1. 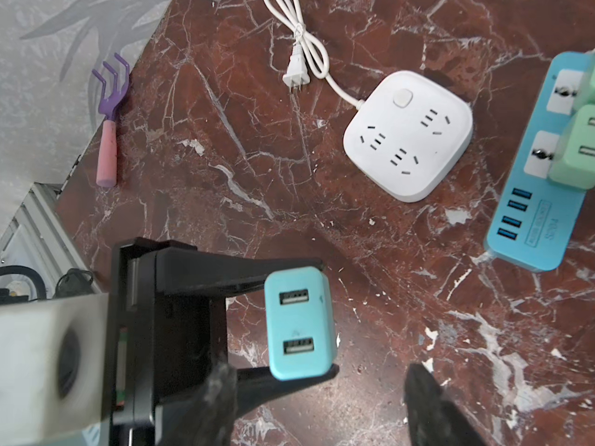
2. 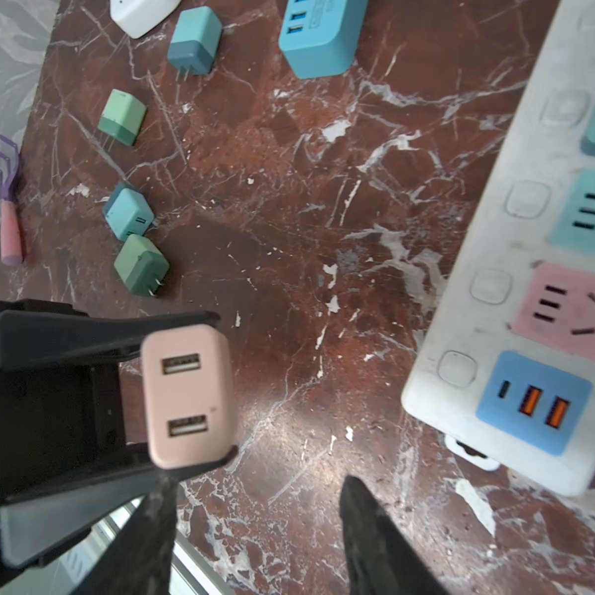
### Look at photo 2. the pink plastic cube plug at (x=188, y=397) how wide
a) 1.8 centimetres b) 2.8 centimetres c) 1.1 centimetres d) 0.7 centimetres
b)

